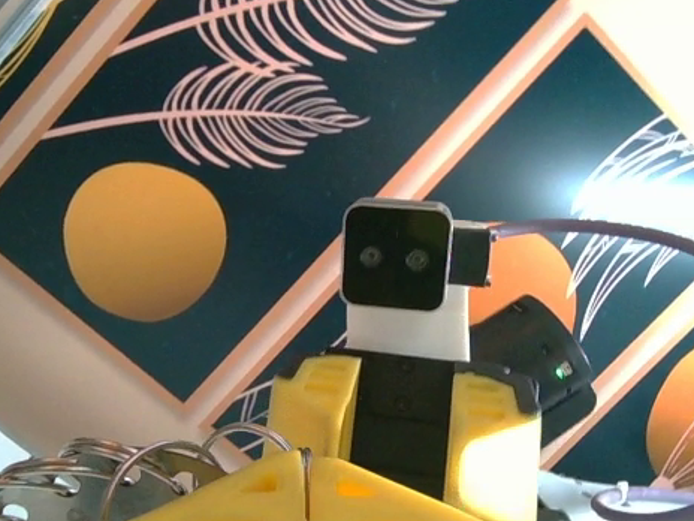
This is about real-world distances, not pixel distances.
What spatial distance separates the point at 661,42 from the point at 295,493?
741mm

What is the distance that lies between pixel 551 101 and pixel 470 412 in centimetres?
57.2

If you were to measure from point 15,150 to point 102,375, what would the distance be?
0.865ft

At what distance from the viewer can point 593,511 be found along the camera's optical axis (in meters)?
0.344

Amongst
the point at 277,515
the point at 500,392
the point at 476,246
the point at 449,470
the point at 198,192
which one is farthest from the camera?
the point at 198,192

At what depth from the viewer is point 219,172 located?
2.088ft

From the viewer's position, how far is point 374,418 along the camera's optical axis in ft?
0.759

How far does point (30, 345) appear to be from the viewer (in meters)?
0.633

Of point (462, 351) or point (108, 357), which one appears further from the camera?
point (108, 357)

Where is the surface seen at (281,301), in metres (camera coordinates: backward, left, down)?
(-0.670, 0.075, 0.047)

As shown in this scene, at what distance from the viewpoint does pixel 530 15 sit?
651 mm

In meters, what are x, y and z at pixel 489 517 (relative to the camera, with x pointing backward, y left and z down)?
(-0.158, -0.037, 0.068)

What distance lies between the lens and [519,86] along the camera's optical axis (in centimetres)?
66.2

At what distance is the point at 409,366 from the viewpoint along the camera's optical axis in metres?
0.233

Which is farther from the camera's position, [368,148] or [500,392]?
[368,148]

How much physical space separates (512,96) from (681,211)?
243 millimetres

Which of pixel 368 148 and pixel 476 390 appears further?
pixel 368 148

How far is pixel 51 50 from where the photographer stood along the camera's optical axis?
59.0cm

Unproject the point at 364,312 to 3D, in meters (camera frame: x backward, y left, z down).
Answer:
(-0.246, -0.007, 0.021)

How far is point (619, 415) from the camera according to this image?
2.461ft

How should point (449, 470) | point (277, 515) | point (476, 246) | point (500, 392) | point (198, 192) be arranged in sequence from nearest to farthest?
point (277, 515), point (449, 470), point (500, 392), point (476, 246), point (198, 192)

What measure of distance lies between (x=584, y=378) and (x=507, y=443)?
15.6cm

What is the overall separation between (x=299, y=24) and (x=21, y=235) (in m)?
0.376
